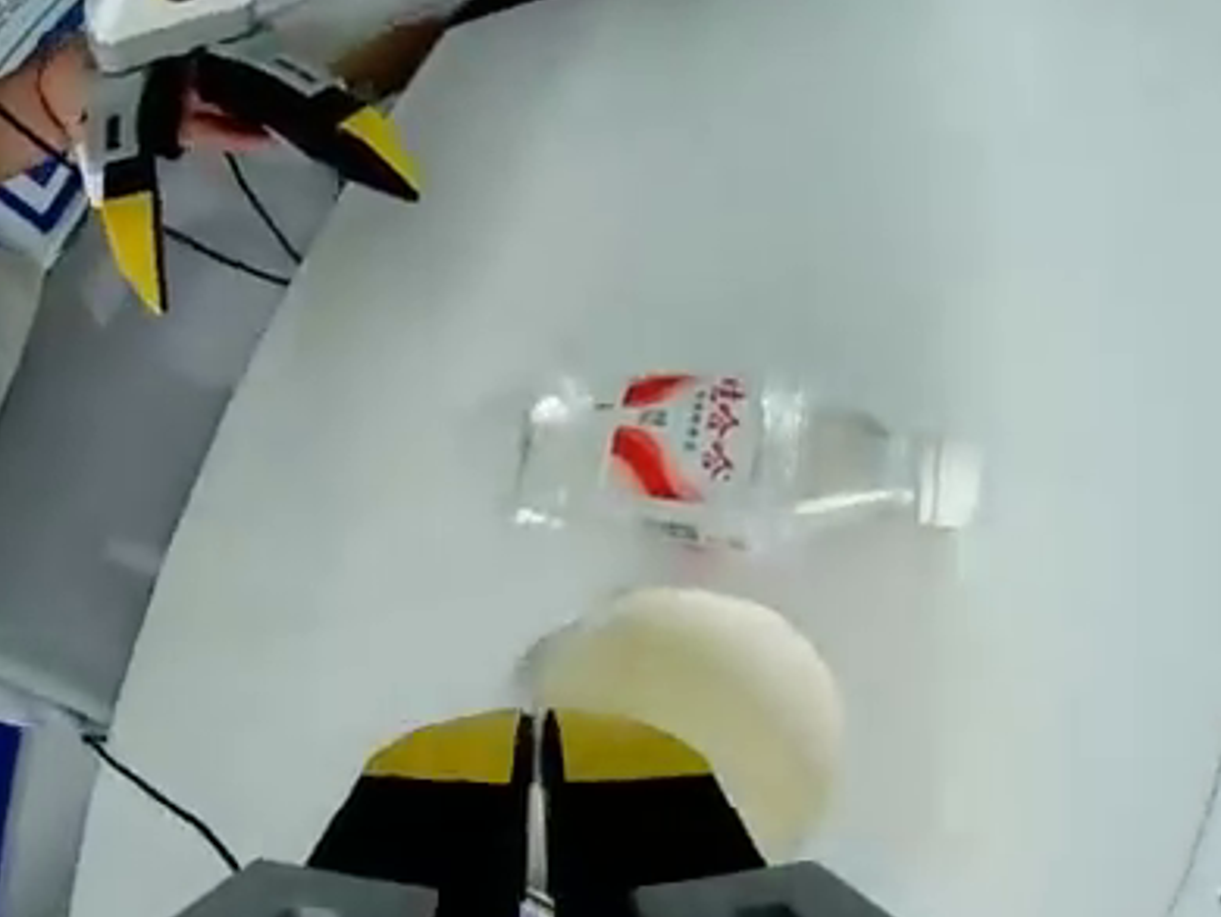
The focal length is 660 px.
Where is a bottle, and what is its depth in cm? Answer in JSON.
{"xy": [721, 461], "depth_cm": 18.2}
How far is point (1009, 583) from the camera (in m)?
0.164
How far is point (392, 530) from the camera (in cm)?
30.9
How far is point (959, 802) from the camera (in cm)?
14.2
